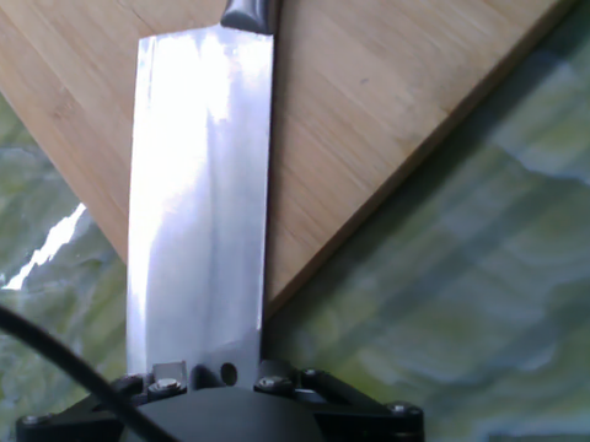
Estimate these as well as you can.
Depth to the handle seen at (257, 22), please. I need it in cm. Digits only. 25.2
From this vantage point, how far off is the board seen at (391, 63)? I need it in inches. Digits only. 9.1
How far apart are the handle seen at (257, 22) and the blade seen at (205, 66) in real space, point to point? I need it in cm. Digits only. 3.2
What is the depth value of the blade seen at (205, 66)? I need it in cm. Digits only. 26.6
